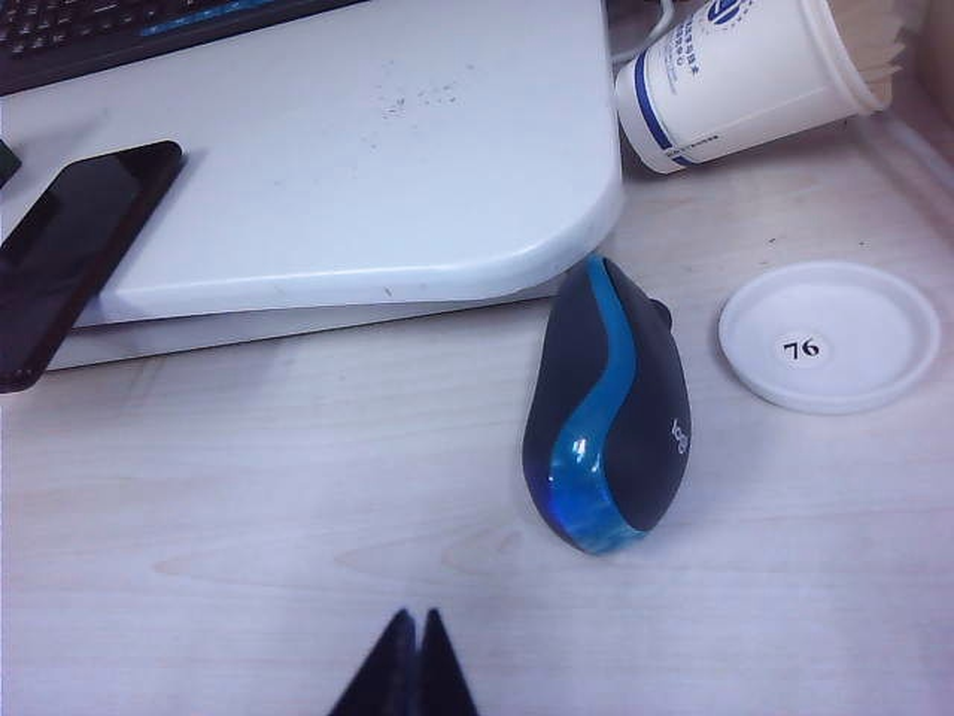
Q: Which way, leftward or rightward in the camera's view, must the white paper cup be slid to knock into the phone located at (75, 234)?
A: Leftward
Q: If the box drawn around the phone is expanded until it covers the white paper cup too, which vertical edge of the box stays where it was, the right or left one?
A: Left
